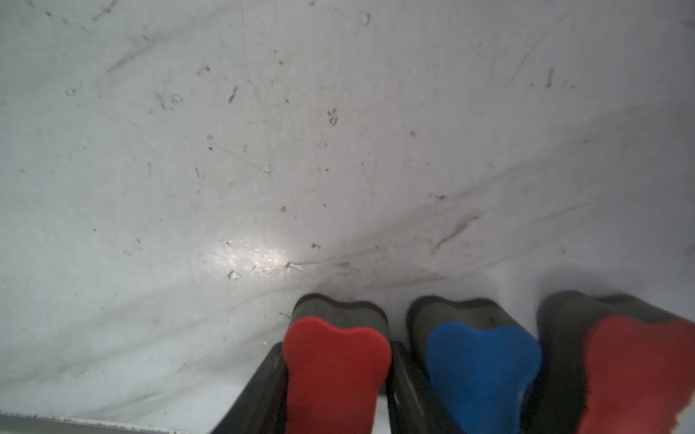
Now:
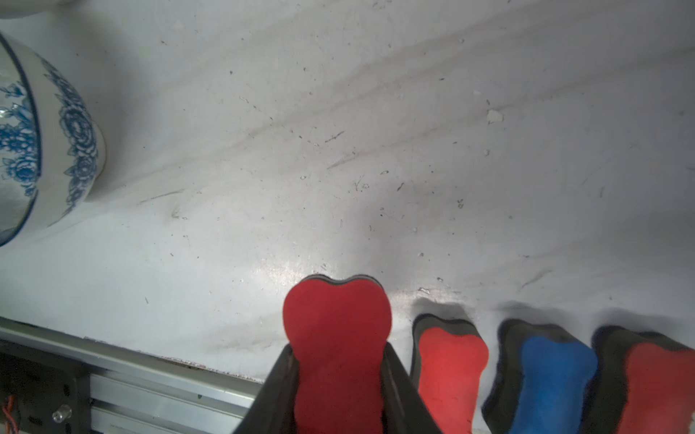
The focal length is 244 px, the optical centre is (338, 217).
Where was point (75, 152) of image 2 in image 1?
out of view
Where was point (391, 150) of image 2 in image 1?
[207, 27]
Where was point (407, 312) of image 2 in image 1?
[276, 301]
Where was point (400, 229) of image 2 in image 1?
[244, 169]
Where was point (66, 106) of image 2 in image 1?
out of view
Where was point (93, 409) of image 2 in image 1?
out of view
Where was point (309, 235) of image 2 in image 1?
[104, 194]
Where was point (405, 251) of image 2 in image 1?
[258, 206]
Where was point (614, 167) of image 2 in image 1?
[571, 31]
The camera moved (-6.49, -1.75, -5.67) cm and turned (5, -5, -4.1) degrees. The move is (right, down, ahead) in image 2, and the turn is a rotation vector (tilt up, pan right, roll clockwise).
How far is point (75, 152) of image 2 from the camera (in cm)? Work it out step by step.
Match in image 1: out of view, so can't triangulate
Estimated depth: about 13.9 cm
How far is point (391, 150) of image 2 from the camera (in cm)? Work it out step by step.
Match in image 1: (207, 27)
Lens distortion: small, but non-square pixels can throw off triangulation
Estimated depth: about 14.8 cm
